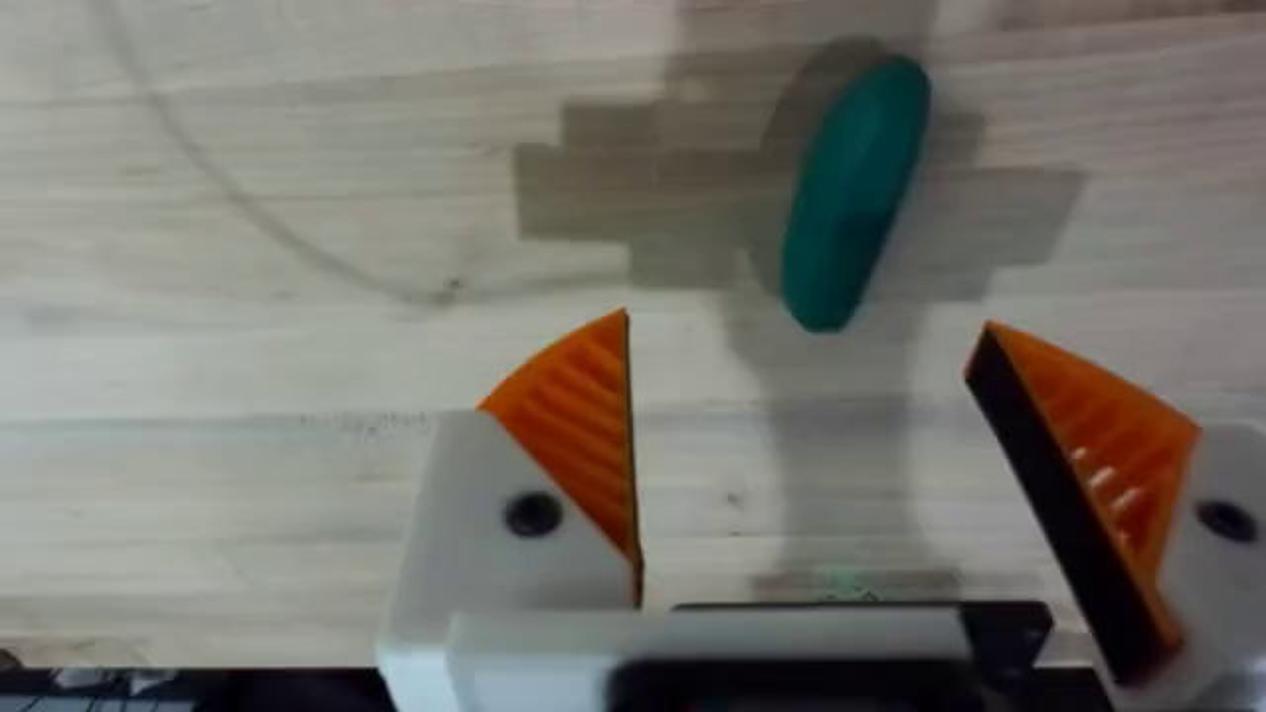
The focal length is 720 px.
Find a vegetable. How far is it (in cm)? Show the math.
Pixel: (853, 188)
Edge pixels: (795, 318), (903, 57)
Size in the image = sqrt((903 - 795)^2 + (318 - 57)^2) = 282 px
Actual size: about 8.0 cm
Depth = focal length * actual size / size in the image = 720 * 8.0 / 282 = 20.4 cm
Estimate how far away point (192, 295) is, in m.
0.262
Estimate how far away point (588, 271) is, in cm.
25.1
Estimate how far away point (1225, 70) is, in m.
0.210
